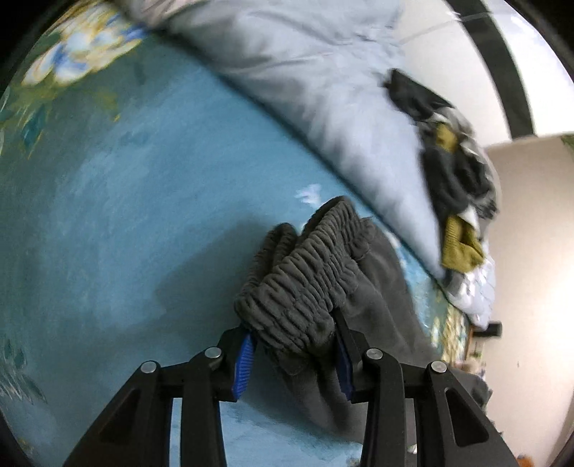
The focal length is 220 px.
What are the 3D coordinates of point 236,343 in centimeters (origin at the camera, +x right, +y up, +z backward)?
(-2.2, -3.7, -8.3)

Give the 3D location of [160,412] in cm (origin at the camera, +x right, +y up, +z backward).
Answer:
(-4.2, -5.2, -4.8)

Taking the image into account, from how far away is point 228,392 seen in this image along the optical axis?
0.060m

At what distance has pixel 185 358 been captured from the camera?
0.355 feet

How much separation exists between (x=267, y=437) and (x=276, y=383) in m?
0.047

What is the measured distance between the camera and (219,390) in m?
0.060

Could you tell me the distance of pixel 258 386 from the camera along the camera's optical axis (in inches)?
4.86

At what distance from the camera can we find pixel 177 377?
0.205 ft

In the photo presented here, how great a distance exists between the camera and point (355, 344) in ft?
0.269

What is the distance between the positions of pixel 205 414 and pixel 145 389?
0.93 inches

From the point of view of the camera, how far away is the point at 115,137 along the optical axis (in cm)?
9.7

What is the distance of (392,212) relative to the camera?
9.23 inches

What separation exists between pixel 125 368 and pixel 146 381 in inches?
2.28

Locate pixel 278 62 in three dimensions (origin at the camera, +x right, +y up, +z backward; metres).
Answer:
(-0.010, 0.168, -0.143)

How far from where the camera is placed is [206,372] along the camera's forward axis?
0.063 meters
